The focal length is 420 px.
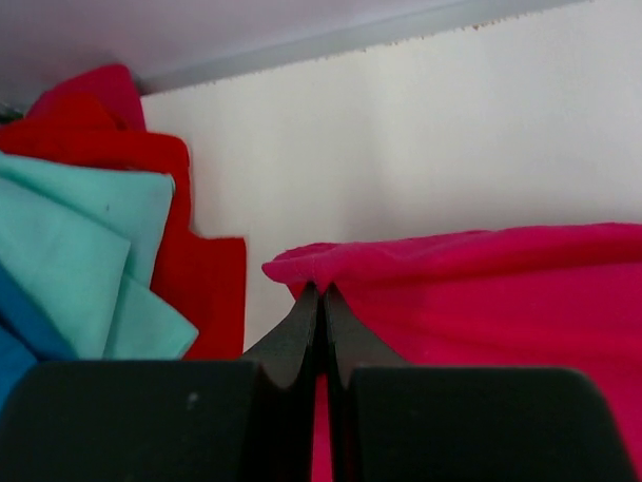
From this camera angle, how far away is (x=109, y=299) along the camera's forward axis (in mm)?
201

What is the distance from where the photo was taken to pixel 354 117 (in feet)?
0.90

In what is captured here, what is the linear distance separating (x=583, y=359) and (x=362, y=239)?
132 millimetres

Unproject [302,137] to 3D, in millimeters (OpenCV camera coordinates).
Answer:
(-13, -69, 279)

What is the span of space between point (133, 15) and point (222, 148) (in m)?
0.10

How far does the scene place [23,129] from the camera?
9.26 inches

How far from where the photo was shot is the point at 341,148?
0.27 meters

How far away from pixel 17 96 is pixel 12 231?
23.6 centimetres

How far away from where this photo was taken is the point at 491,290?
0.629 feet

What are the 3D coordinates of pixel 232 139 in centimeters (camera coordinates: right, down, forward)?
(-6.2, -7.1, 29.1)

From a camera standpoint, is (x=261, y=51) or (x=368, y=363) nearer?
(x=368, y=363)

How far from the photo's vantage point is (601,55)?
0.24m

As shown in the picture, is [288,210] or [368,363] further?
[288,210]

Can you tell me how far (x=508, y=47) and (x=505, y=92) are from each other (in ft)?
0.10

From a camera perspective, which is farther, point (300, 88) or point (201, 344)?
point (300, 88)

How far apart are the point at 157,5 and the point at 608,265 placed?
30.2 centimetres

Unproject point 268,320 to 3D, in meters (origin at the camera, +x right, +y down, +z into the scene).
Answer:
(-0.033, 0.050, 0.261)

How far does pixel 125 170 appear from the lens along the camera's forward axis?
0.760 ft

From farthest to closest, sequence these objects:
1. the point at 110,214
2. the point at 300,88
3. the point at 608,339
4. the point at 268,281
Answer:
1. the point at 300,88
2. the point at 268,281
3. the point at 110,214
4. the point at 608,339

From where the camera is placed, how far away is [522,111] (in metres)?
0.25

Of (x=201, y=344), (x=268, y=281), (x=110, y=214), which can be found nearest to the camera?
(x=110, y=214)

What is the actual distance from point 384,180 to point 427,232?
0.139 ft

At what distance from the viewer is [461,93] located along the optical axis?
0.853 ft
